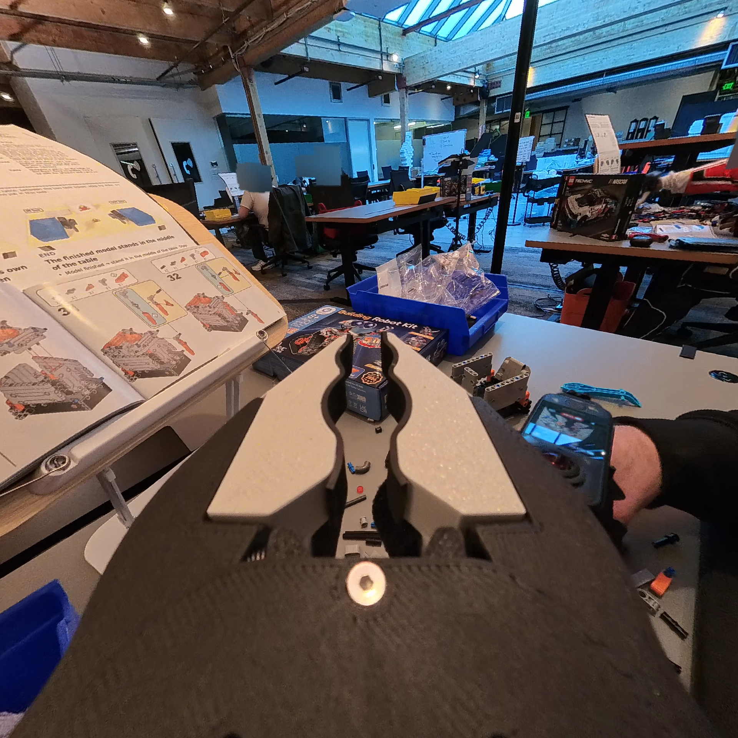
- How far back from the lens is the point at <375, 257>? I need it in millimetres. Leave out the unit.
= 4273
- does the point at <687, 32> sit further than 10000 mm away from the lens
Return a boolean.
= false
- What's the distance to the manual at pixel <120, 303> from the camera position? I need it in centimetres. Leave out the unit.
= 27.6
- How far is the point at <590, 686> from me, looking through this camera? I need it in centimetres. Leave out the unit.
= 4.0
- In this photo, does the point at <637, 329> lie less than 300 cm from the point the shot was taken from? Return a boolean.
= true
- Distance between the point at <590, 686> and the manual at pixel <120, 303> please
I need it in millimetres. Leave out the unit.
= 358
